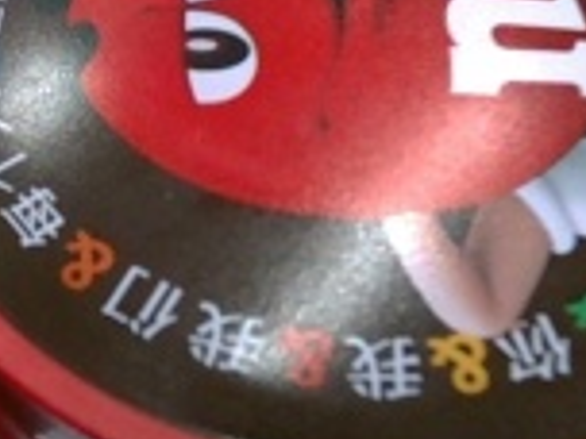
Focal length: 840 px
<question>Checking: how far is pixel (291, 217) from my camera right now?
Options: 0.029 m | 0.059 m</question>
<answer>0.059 m</answer>
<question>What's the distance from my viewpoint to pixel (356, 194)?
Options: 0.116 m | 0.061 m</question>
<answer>0.061 m</answer>
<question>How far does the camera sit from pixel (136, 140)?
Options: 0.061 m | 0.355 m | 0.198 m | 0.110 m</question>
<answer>0.061 m</answer>
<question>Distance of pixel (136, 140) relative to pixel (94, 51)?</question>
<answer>0.010 m</answer>
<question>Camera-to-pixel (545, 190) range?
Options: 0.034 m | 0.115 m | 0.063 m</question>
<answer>0.063 m</answer>
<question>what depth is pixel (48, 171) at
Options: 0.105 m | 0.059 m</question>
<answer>0.059 m</answer>
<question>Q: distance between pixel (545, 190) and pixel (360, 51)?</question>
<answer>0.018 m</answer>
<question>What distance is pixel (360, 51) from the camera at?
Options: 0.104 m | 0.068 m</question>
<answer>0.068 m</answer>
